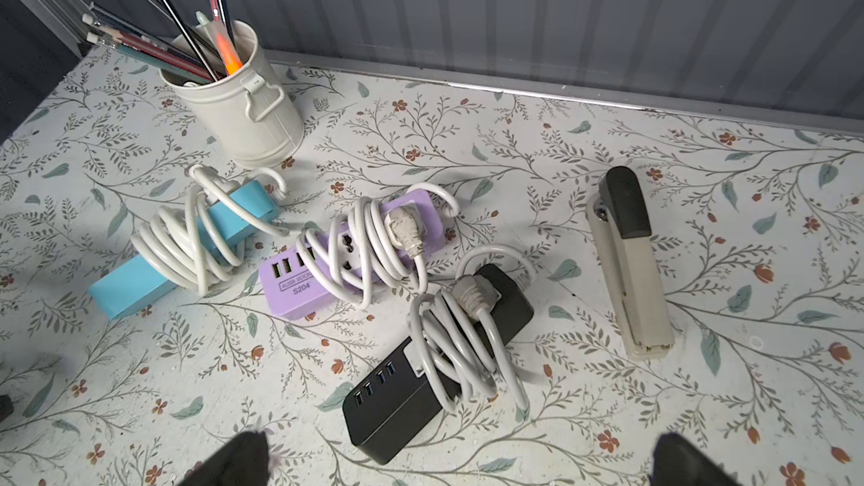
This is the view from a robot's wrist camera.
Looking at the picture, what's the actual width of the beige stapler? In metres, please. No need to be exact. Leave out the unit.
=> 0.04
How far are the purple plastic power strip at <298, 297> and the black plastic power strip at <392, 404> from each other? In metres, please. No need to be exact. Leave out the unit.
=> 0.12
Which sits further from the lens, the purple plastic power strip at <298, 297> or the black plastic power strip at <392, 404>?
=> purple plastic power strip
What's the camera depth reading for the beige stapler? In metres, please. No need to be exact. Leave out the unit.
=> 0.33
